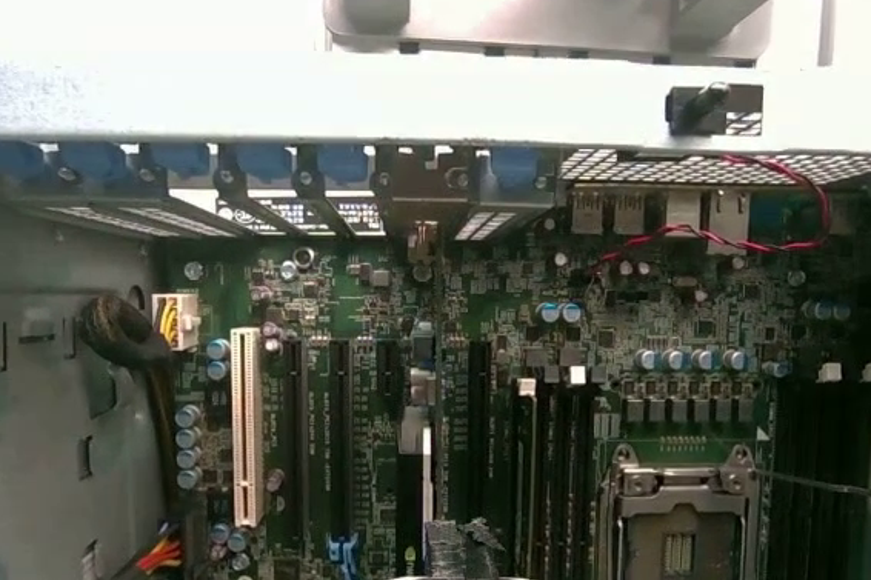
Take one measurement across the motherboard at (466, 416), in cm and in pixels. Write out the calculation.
Real span ~ 27.1 cm
Opposite edges: (176, 416), (774, 416)
Span in the image = 774 - 176 = 598 px
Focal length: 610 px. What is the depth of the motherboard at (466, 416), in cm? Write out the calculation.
Depth = focal length * real span / span in the image = 610 * 27.1 / 598 = 27.6 cm
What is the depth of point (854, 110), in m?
0.120
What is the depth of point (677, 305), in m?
0.273
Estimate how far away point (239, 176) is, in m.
0.156
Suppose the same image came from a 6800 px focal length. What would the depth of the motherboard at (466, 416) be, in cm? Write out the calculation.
Depth = focal length * real span / span in the image = 6800 * 27.1 / 598 = 308.2 cm
